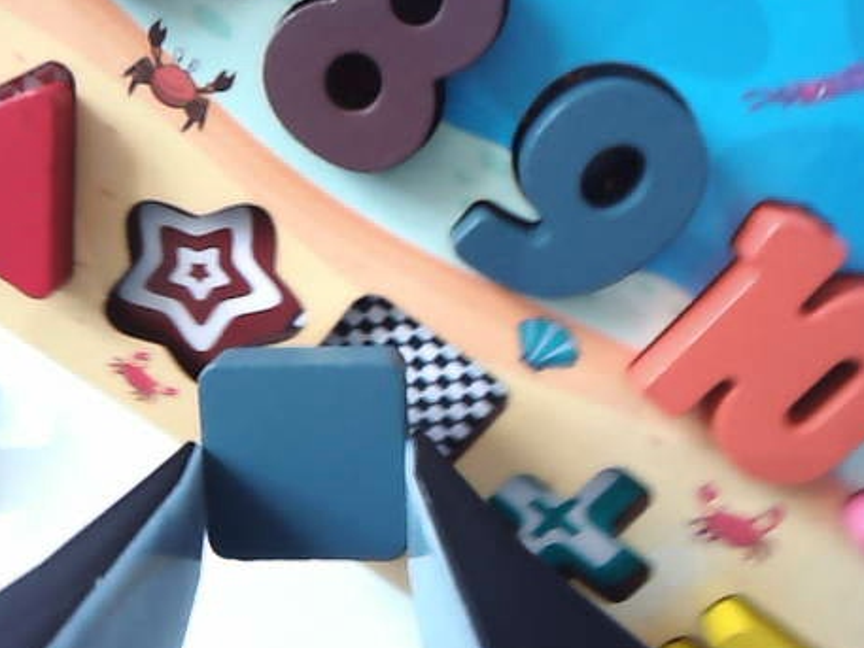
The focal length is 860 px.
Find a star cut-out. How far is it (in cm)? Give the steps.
Position in the image: (197, 282)
Edge pixels: (115, 285), (292, 292)
Size in the image = sqrt((292 - 115)^2 + (292 - 285)^2) = 177 px
Physical size: about 3.3 cm
Depth = focal length * physical size / size in the image = 860 * 3.3 / 177 = 16.0 cm
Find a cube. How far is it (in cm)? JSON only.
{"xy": [303, 452], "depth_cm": 11.7}
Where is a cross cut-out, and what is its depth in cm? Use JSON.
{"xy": [570, 526], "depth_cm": 17.5}
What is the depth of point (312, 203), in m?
0.15
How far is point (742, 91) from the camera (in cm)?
13.7
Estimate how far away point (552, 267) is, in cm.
14.2
